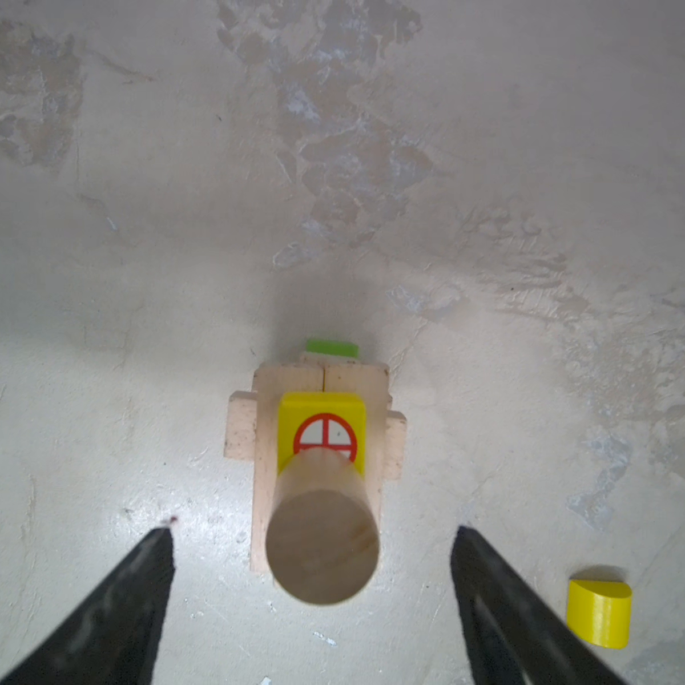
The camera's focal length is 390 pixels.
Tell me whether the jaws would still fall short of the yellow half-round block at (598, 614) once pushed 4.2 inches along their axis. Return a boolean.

false

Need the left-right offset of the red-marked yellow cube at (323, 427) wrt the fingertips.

right by 0.2 inches

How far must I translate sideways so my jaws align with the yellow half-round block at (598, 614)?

right by 6.9 inches

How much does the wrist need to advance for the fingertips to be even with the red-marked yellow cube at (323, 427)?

1.5 inches

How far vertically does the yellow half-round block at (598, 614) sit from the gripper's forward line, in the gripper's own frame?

down by 6.3 inches

